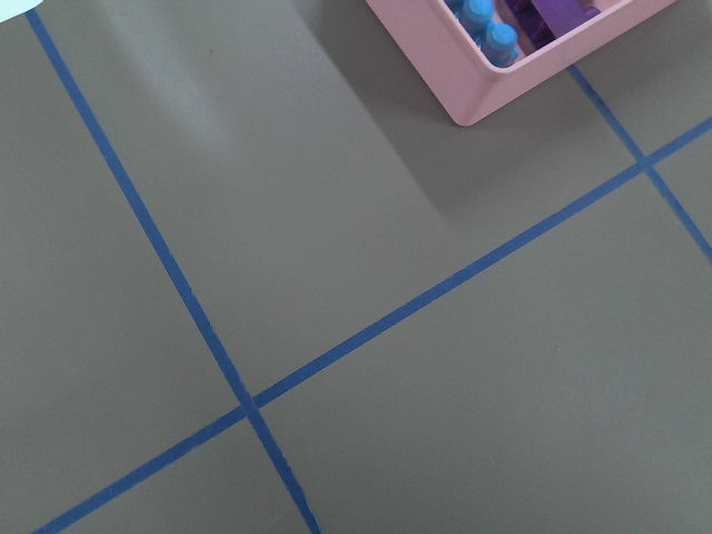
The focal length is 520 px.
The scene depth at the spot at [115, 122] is 0.441 m.
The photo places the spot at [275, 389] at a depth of 0.405 m.
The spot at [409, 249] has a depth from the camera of 0.434 m.
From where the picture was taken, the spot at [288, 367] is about 0.409 m away.
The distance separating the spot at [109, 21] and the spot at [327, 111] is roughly 0.211 m.
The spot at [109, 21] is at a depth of 0.459 m.
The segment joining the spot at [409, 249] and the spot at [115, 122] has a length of 0.273 m.
